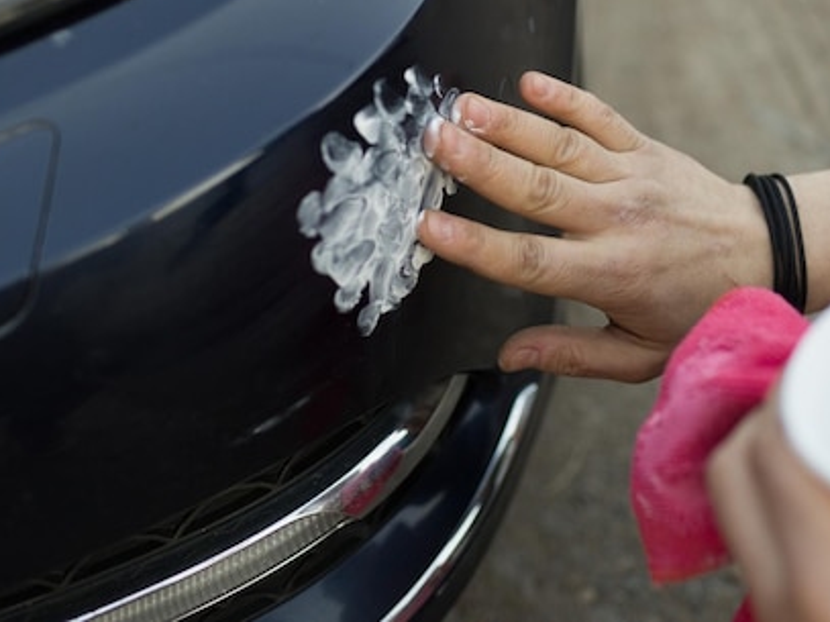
[request] For the log: distance between the surface at [147, 245] and the pink microfiber cloth located at [700, 423]?
A. 11 centimeters
B. 17 centimeters
[reply] B
[request] Would the pink microfiber cloth located at [700, 423] be more than 100 centimeters from the camera in this shot?
A. No
B. Yes
[reply] A
[request] How much deeper does the surface at [623, 245] sit in the image than the surface at [147, 245]?
A. 9 centimeters
B. 5 centimeters
C. 30 centimeters
D. 17 centimeters
[reply] A
[request] Between the surface at [623, 245] and the surface at [278, 494], what's the distance?
A. 14 centimeters
B. 9 centimeters
C. 21 centimeters
[reply] A
[request] Camera distance of the surface at [278, 494]?
A. 116 centimeters
B. 70 centimeters
C. 194 centimeters
[reply] B
[request] Give me the depth of the surface at [39, 176].
A. 61 centimeters
B. 34 centimeters
[reply] A
